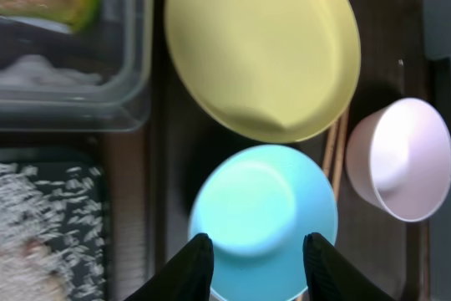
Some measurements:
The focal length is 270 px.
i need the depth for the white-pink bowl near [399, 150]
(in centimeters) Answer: ~30.9 centimeters
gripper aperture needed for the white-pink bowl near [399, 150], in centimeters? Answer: ~11.4 centimeters
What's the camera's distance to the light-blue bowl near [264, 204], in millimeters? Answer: ~245 millimeters
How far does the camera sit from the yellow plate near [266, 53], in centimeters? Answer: ~25.0 centimeters
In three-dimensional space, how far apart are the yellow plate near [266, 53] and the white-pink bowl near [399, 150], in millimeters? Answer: ~188 millimeters
